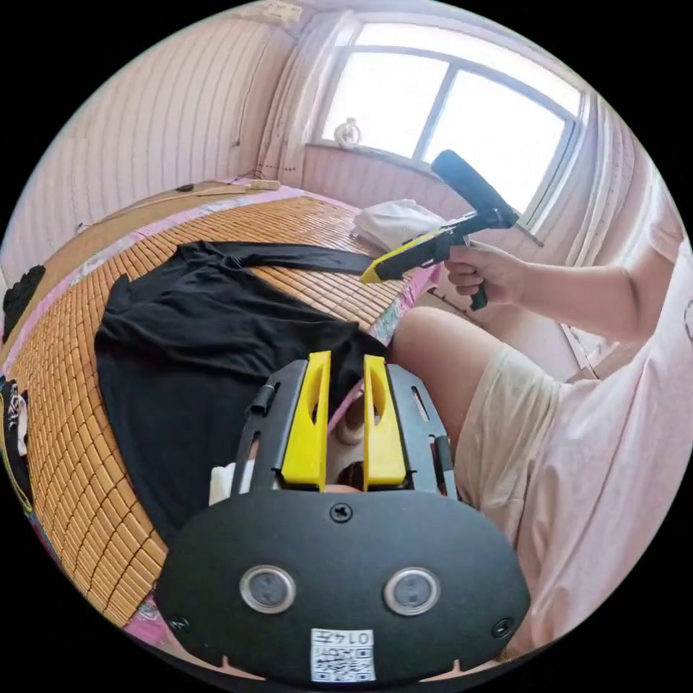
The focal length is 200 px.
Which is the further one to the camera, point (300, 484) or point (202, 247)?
point (202, 247)

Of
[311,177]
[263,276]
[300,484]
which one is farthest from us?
[311,177]

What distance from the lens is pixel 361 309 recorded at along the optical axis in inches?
18.91

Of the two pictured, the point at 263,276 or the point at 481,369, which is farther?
the point at 263,276

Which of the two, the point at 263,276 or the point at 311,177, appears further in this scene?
the point at 311,177

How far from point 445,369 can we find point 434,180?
1710mm

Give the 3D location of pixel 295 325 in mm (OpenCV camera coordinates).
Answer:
(-102, -53, 375)

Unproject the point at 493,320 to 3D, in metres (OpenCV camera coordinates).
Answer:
(1.440, -0.328, 1.705)

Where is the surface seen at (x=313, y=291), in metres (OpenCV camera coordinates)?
(-0.087, -0.150, 0.475)

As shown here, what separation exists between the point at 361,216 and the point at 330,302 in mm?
517

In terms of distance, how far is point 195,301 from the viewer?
335mm

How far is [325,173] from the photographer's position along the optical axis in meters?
1.510

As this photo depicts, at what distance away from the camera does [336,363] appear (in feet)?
1.121

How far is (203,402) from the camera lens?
250 mm

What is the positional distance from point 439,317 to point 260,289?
0.398 meters

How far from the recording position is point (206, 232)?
0.567 metres

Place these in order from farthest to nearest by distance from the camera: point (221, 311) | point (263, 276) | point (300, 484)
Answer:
point (263, 276)
point (221, 311)
point (300, 484)

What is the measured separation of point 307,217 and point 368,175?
1.157 metres

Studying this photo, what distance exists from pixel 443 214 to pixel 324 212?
105.4cm

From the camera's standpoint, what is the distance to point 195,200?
2.639 ft

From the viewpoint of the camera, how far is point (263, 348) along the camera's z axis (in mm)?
331

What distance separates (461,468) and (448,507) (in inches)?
11.79

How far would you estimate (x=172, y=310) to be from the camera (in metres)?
0.308
